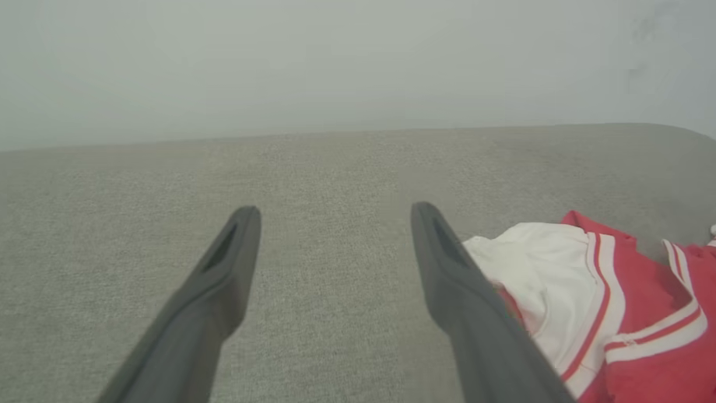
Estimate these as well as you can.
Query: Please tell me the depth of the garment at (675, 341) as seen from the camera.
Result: 20.0 cm
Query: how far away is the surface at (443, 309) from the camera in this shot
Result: 8.2 cm
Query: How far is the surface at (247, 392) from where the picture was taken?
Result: 20.7 cm
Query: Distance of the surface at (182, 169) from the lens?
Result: 37.1 cm
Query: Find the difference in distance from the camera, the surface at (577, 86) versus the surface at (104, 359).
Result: 50.3 cm
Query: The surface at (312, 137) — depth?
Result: 45.2 cm
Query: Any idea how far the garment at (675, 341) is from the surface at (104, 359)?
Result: 31.4 cm
